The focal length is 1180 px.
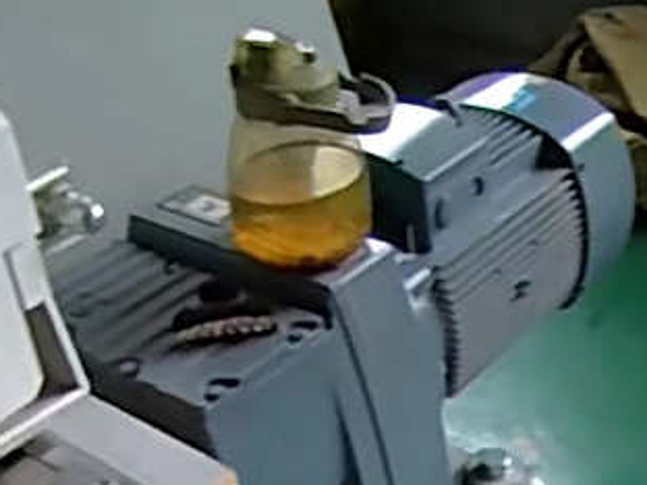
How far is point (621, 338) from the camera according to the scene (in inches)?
88.81

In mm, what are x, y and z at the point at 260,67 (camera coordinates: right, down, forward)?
(-49, -135, 917)

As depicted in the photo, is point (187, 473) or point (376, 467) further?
point (376, 467)

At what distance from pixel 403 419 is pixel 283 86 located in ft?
0.99

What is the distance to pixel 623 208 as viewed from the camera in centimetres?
126.0

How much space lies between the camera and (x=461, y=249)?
43.28 inches

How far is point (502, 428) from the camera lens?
2.19 meters

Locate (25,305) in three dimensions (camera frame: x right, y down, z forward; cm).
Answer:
(-19.3, 4.1, 77.2)

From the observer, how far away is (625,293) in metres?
2.30

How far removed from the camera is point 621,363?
2240 mm

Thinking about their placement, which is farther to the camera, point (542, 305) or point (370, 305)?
point (542, 305)

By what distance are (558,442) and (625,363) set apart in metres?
0.20

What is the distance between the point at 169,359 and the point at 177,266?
0.443ft

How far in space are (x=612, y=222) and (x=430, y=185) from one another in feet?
0.92

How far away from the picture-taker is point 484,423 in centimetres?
218.9

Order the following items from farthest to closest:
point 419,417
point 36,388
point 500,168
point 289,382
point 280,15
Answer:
point 280,15 > point 500,168 > point 419,417 > point 289,382 > point 36,388

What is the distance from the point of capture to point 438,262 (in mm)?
1086

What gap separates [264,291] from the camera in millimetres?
1007

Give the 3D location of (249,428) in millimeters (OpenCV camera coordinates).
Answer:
(-55, 139, 883)

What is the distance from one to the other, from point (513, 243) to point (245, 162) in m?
0.33

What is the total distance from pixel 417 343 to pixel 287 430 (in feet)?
0.52

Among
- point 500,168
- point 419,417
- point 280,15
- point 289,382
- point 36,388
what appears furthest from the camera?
point 280,15

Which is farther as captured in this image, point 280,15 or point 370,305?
point 280,15
